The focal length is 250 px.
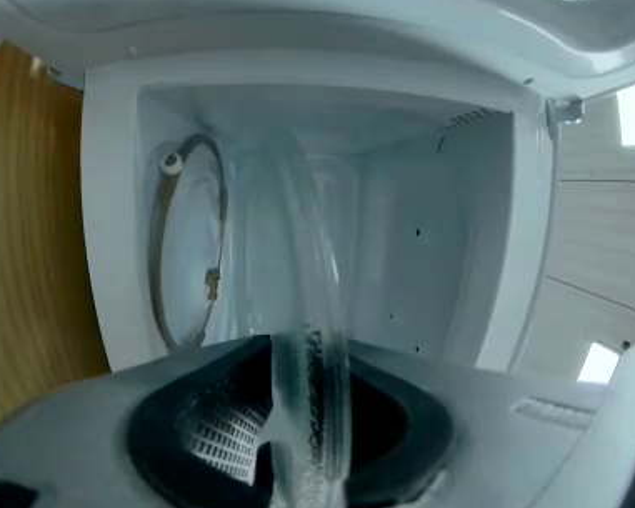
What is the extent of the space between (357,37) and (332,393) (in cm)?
12.2

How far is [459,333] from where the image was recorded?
13.8 centimetres

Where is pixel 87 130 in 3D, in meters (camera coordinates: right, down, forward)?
(-0.091, -0.048, 0.067)

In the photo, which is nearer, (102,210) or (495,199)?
(102,210)

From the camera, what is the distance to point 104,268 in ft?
0.280

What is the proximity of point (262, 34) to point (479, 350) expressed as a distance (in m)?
0.169

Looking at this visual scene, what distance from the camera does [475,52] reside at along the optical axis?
0.209 feet

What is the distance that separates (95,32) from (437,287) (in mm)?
211

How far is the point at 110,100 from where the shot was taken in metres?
0.067

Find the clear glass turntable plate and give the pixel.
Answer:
(304, 260)

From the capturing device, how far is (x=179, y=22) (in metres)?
0.049

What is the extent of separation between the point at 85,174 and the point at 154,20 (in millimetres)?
66

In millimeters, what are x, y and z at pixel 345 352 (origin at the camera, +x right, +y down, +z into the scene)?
(11, 36, 93)

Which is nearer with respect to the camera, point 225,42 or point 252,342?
point 225,42

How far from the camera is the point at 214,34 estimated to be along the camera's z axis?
0.058 m

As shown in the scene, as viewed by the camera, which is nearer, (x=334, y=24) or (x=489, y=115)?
(x=334, y=24)

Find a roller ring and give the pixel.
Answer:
(182, 242)

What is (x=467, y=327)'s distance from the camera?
0.431ft

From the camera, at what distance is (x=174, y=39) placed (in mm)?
56
